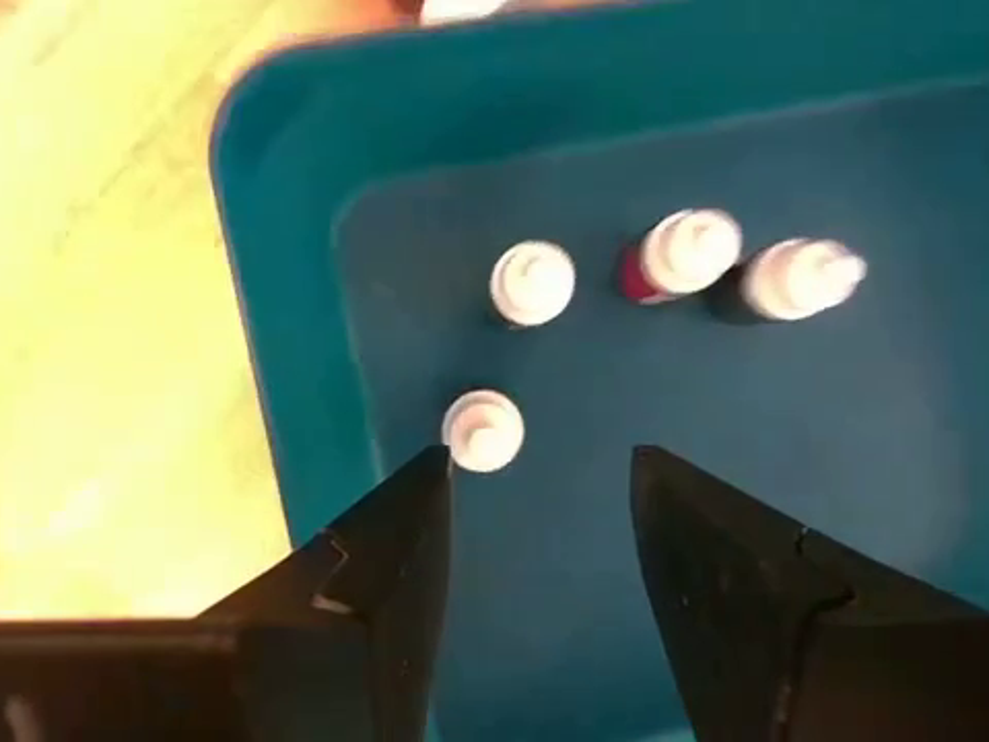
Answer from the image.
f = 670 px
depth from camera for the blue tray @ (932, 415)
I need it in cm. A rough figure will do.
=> Around 19 cm.
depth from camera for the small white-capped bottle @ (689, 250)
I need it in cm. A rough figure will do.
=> Around 14 cm.
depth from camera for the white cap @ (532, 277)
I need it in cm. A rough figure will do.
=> Around 14 cm.
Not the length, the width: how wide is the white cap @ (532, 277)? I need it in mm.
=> I'd estimate 18 mm.
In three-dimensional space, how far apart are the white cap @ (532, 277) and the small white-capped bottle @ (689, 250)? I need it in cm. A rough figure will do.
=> I'd say 3 cm.
